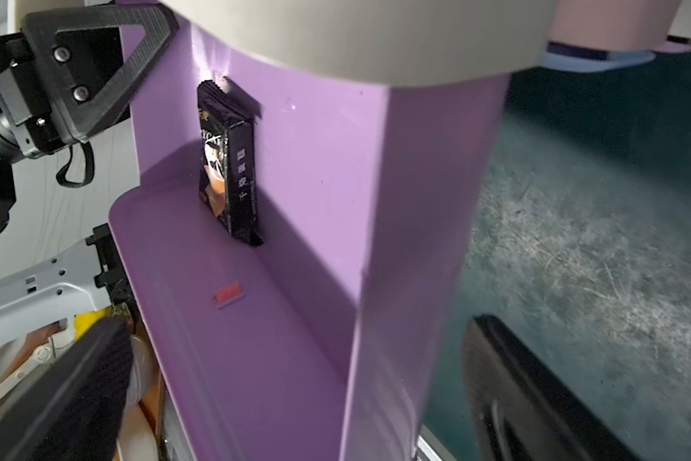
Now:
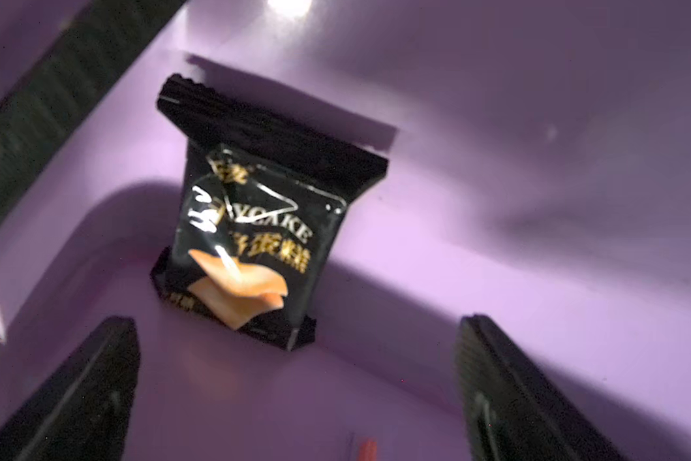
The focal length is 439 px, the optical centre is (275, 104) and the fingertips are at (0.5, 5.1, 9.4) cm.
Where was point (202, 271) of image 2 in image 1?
[207, 178]
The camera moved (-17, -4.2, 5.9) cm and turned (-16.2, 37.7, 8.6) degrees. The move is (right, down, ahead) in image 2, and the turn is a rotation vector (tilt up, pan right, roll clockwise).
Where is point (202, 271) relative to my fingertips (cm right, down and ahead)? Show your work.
Match in image 1: (207, 178)
Lens distortion: small
With the camera's turn undone = (207, 178) rotated by (16.2, -37.7, -8.6) degrees = (-175, 94)
Disparity in x = -175 - 202 = -377 px
Pixels from centre = -175 - 275 = -450 px
Depth = (focal length * move right - pixels from centre * move ahead) / disparity = (439 * (-17) - (-450) * 5.9) / (-377) = (-7463 - (-2655)) / (-377) = -4808 / (-377) = 12.8 cm
Right of the camera: about -2.1 cm
Down from the camera: about 4.5 cm
From the fingertips = (right, down, depth) - fingertips = (-2.1, 4.5, 12.8) - (0.5, 5.1, 9.4) = (-2.6, -0.6, 3.4) cm
Between the fingers? no
